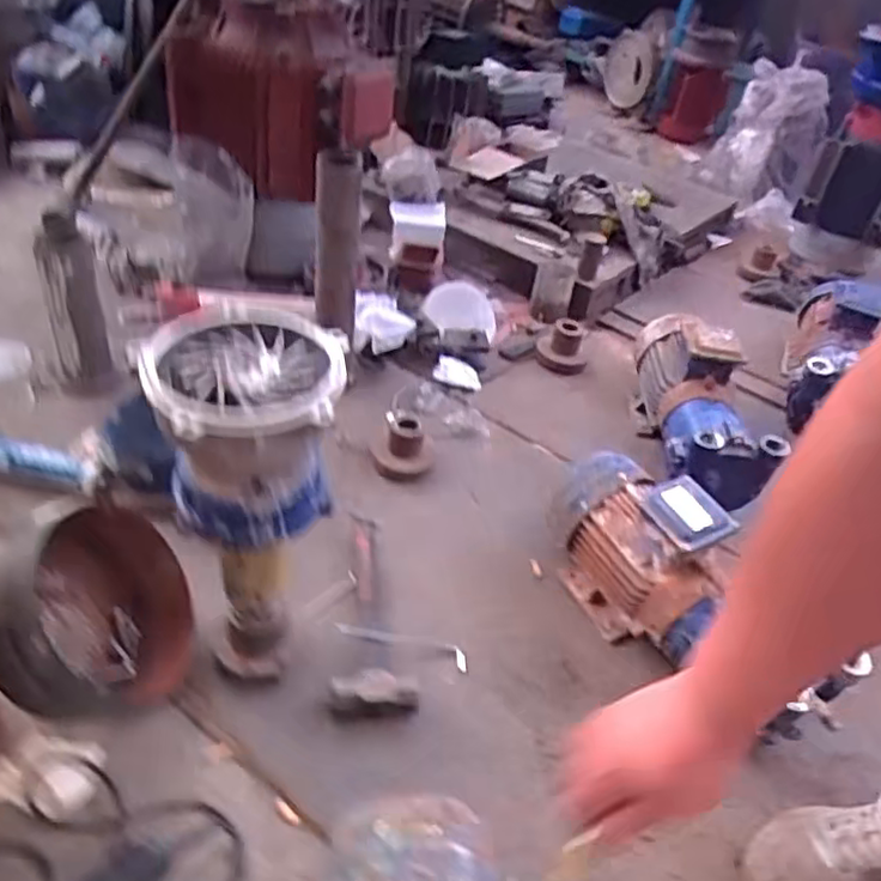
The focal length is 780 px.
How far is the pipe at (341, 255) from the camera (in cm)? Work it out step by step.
Edge pixels: (339, 149), (337, 330)
Actual size parallel to the image plane ≈ 34.5 cm
Size in the image = √((339 - 337)² + (330 - 149)²) = 181 px
Depth = focal length × actual size / size in the image = 780 × 34.5 / 181 = 148.7 cm
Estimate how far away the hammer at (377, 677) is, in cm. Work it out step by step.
Edge pixels: (369, 518), (369, 717)
Actual size parallel to the image plane ≈ 29.4 cm
Size in the image = 717 - 518 = 199 px
Depth = focal length × actual size / size in the image = 780 × 29.4 / 199 = 115.2 cm
